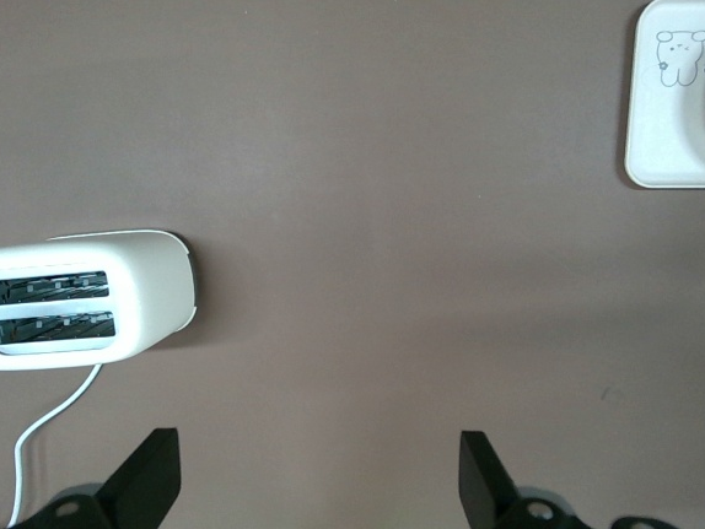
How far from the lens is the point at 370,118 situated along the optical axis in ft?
1.971

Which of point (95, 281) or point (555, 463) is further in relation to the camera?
point (555, 463)

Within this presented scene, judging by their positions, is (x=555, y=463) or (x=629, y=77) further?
(x=555, y=463)

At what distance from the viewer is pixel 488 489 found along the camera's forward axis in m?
0.115

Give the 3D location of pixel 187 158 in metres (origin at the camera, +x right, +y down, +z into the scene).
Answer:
(-0.212, -0.136, 0.613)

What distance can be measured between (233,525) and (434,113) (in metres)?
0.634

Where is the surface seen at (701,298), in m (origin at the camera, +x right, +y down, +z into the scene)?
(0.454, 0.045, 0.615)

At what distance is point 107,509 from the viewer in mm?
110

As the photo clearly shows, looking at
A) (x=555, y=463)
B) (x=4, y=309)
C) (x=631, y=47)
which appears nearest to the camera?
(x=4, y=309)

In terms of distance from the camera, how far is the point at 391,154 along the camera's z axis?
0.605 meters

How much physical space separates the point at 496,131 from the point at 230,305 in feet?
1.342

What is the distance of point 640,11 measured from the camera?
0.577 metres

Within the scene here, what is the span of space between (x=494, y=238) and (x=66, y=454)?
670mm

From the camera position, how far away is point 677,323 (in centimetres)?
61.9

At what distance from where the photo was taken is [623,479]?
647 mm

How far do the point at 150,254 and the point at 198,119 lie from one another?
7.65 inches

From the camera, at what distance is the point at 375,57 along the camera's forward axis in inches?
23.30

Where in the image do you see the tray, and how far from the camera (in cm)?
(652, 113), 58.7 cm
